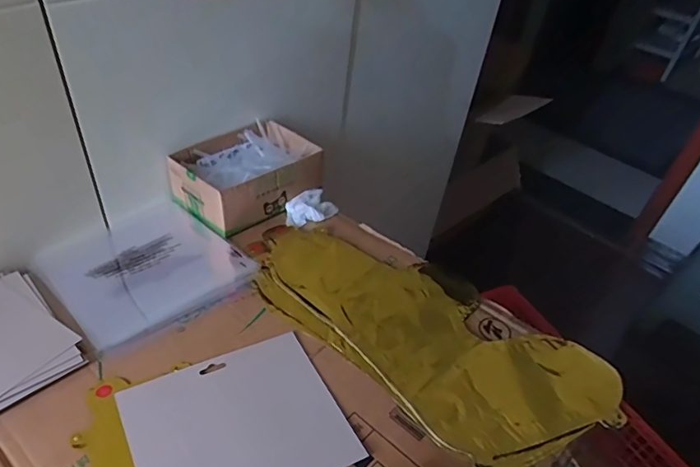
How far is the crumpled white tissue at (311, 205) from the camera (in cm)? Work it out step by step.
Edges: (286, 219), (337, 207)
Physical size ≈ 7.4 cm
Apparent size = √((337 - 286)² + (219 - 207)²) = 52 px
Focal length ≈ 500 px
Distance = focal length × physical size / apparent size = 500 × 7.4 / 52 = 71.2 cm
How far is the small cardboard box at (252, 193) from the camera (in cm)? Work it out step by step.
Edges: (176, 203), (319, 147)
Physical size ≈ 22.1 cm
Apparent size = √((319 - 176)² + (203 - 147)²) = 154 px
Distance = focal length × physical size / apparent size = 500 × 22.1 / 154 = 71.8 cm
